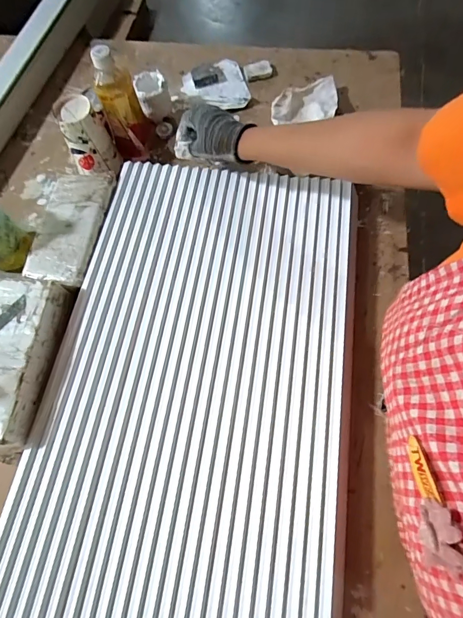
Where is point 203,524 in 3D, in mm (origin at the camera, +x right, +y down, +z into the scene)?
(-38, 295, 513)

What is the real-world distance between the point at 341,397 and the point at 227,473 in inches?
7.97

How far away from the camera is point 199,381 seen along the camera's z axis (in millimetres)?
628

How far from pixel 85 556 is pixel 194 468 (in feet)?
0.569

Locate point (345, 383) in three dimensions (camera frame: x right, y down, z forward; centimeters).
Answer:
(16.7, 10.9, 54.5)

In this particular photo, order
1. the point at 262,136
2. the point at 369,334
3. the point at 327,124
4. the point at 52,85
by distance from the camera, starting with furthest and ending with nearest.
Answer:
the point at 52,85
the point at 369,334
the point at 262,136
the point at 327,124

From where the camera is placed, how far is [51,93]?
79.1 centimetres

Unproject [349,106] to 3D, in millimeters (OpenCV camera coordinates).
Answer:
(235, -406, 749)

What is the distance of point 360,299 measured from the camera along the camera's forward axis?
22.73 inches

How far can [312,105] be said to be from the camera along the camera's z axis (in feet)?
2.304

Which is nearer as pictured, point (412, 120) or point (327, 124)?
point (412, 120)

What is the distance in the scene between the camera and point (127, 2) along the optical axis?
6.962 feet

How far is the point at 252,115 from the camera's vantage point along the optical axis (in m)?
0.746

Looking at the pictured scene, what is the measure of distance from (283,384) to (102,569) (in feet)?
1.140

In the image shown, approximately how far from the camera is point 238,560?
481 millimetres

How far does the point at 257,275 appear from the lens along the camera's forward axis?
2.088ft

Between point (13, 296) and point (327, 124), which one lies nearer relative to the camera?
point (327, 124)

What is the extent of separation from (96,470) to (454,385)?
497 millimetres

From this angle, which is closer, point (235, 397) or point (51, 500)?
point (51, 500)

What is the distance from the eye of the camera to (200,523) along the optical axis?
513 mm

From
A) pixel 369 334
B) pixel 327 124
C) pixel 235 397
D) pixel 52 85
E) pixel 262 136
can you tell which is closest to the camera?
pixel 327 124

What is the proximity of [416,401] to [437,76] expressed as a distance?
194.0 cm

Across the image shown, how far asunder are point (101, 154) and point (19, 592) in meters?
0.639
